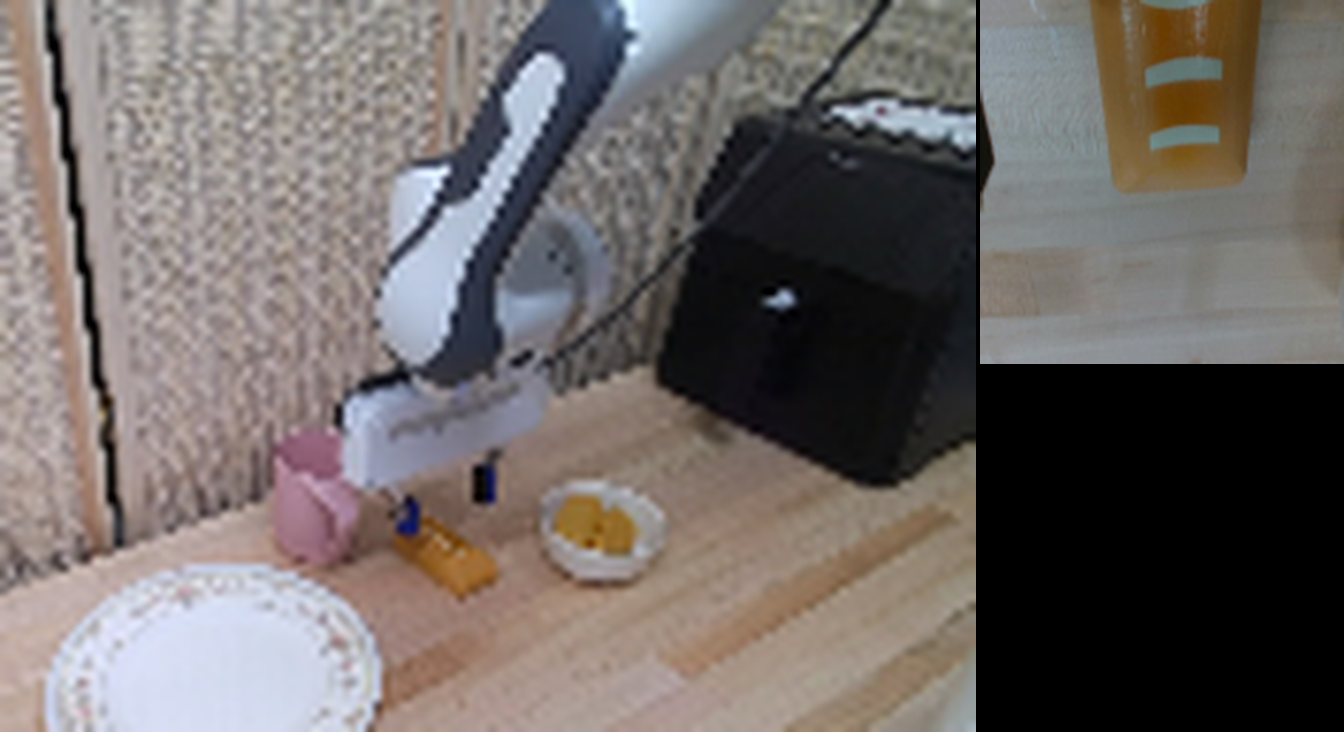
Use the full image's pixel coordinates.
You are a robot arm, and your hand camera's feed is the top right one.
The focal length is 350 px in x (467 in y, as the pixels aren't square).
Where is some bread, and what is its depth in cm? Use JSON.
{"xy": [1177, 92], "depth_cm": 9.1}
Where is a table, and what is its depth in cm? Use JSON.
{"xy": [1166, 271], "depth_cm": 15.9}
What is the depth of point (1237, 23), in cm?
8.8
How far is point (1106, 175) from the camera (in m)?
0.135
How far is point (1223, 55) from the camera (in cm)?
9.0
